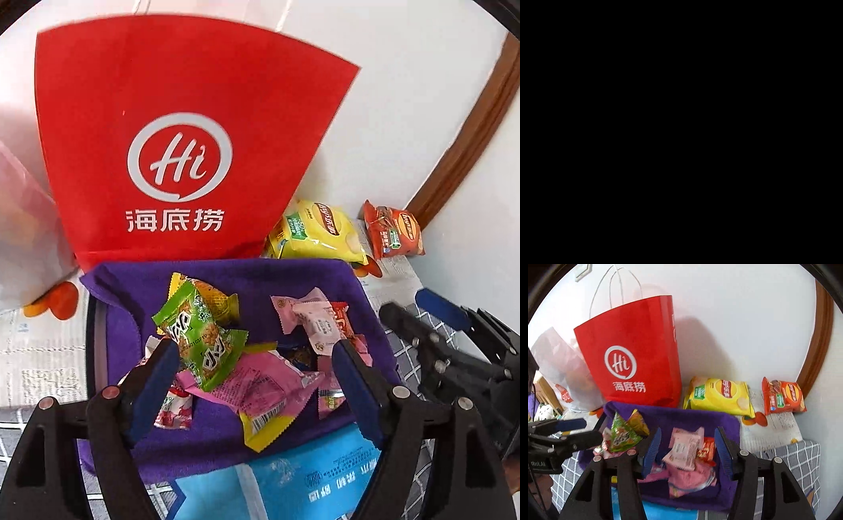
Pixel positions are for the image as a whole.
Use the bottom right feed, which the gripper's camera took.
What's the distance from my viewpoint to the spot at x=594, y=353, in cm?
Around 20.1 centimeters
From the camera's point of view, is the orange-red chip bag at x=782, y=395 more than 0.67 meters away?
Nope
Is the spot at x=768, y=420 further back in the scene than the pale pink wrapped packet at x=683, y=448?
Yep
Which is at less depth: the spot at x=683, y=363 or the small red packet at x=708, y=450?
The small red packet at x=708, y=450
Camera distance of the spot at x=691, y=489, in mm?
Around 153 millimeters
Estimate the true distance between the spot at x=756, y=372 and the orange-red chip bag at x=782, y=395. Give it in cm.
Around 11.6 centimeters
